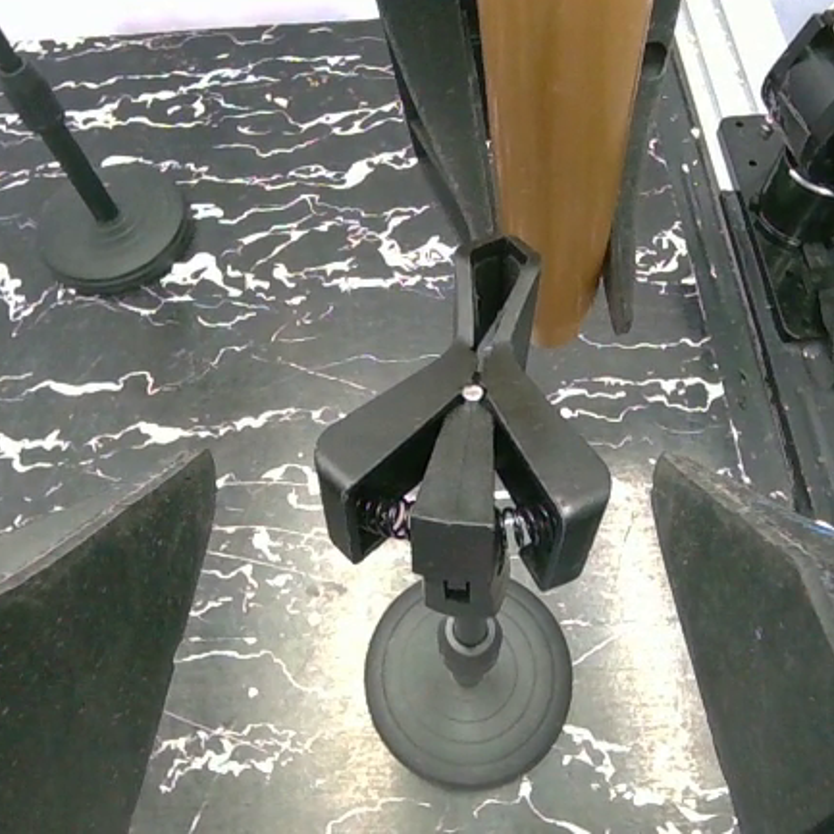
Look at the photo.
Input: lateral offset of the black clip at (467, 420) from the gripper fingers, in centimetres?
Output: Right by 0.6 cm.
Input: depth of the black clip at (467, 420)
I need it in centimetres.
Output: 13.7 cm.
